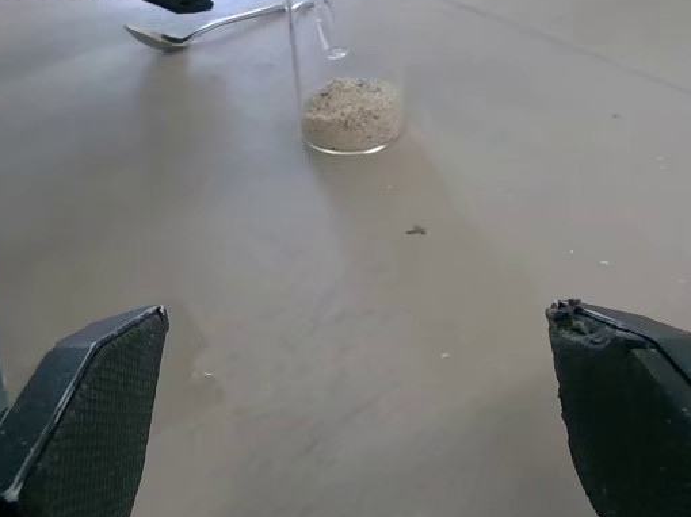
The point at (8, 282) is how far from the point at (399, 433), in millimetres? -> 192
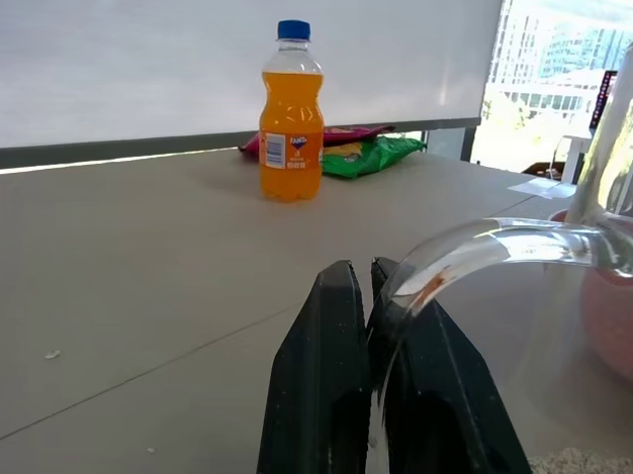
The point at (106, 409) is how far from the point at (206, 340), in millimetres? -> 52
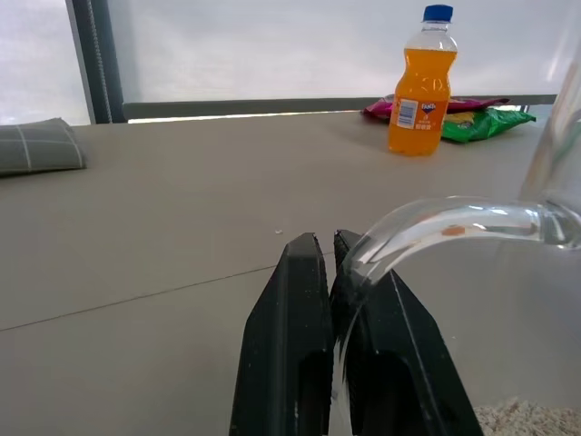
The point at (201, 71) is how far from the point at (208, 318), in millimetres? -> 597
